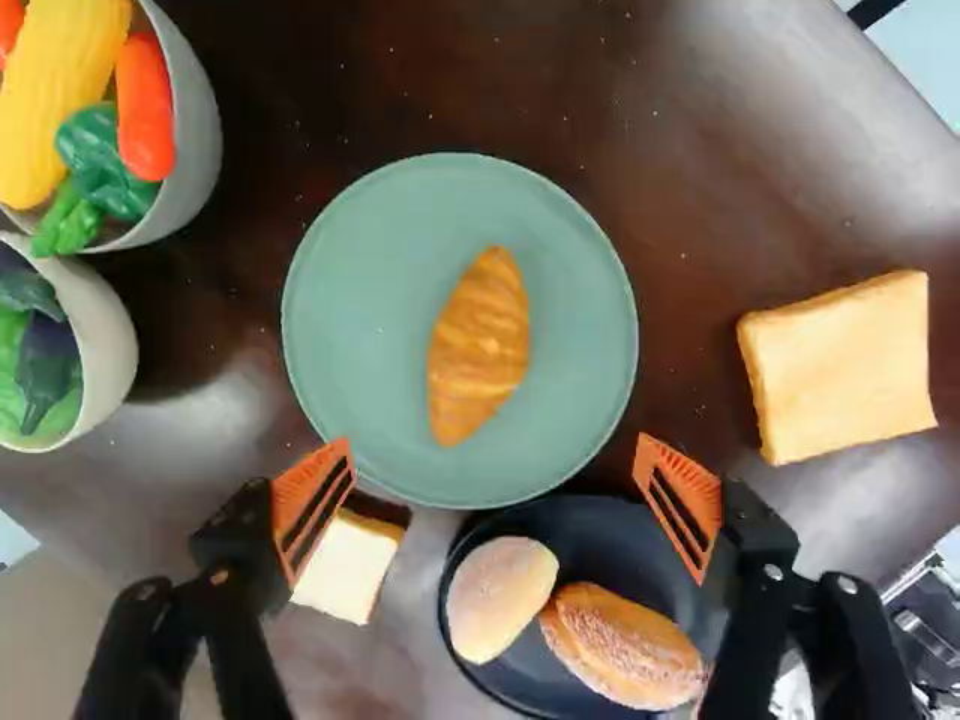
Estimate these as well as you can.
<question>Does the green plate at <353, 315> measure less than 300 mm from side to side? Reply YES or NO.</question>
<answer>YES</answer>
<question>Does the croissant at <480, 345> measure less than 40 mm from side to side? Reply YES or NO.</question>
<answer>NO</answer>
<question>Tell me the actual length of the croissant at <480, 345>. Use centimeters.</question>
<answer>That's around 11.9 cm.</answer>
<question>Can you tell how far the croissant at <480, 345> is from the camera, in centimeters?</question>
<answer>Somewhere near 23.1 cm.</answer>
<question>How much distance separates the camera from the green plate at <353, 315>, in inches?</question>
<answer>The depth is 10.2 in.</answer>
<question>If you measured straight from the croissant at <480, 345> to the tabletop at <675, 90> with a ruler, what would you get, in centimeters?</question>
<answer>Around 19.8 cm, point to point.</answer>
